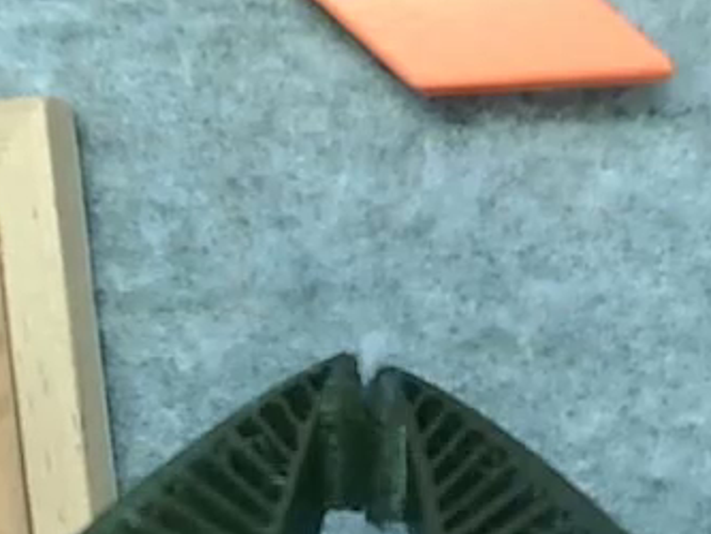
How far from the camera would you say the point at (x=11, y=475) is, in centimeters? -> Roughly 14.6 cm
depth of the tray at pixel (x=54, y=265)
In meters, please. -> Roughly 0.142 m
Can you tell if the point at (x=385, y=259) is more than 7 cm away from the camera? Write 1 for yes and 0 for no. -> 1
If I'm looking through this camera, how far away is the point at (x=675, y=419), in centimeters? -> Roughly 13.6 cm
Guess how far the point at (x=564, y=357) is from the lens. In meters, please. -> Roughly 0.138 m
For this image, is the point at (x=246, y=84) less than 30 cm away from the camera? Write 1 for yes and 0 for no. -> 1
